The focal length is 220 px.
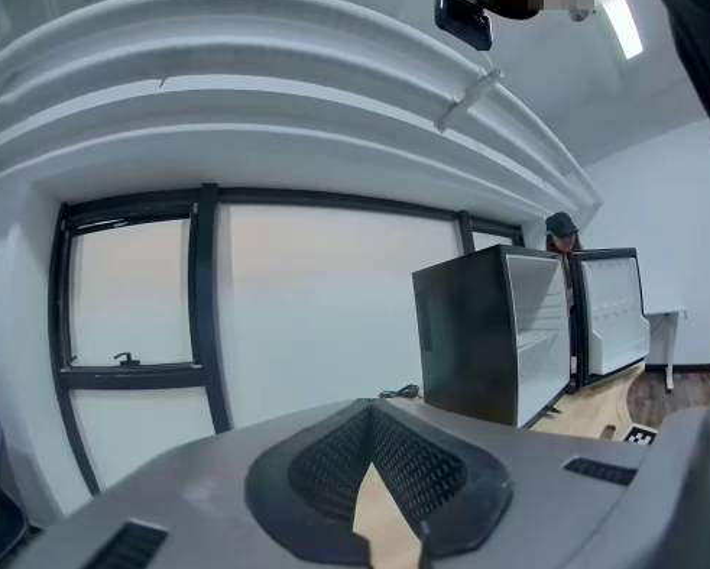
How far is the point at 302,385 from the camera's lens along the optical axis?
99.4 centimetres

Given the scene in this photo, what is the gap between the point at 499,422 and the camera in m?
0.404

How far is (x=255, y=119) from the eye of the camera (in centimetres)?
77.0

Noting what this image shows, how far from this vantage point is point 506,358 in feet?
1.319

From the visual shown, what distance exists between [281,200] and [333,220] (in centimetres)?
29.5

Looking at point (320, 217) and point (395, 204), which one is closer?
point (320, 217)

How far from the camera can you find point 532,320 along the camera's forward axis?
0.649 meters

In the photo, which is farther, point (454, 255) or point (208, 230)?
point (454, 255)

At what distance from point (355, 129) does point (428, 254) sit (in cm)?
85.5

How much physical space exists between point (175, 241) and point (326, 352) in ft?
2.953

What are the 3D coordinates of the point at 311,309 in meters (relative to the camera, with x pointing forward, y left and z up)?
(1.069, 0.215, -0.121)

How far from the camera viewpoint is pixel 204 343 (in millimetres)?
810

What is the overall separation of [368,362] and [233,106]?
1.350 metres

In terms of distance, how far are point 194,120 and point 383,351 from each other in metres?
1.417

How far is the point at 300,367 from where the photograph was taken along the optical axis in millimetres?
1005

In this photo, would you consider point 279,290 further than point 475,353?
Yes

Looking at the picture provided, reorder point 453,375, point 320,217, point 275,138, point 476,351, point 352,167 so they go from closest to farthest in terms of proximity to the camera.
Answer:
point 476,351
point 453,375
point 275,138
point 352,167
point 320,217

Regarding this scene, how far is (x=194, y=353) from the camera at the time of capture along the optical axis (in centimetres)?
80.7

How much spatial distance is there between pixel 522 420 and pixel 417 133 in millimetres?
1282

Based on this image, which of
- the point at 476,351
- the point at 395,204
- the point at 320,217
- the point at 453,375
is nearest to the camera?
the point at 476,351

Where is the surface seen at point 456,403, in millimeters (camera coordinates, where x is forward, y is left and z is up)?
(542, -290, -341)

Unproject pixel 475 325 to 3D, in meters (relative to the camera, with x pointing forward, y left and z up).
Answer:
(0.486, -0.293, -0.098)

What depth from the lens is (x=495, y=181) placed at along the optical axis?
4.393ft
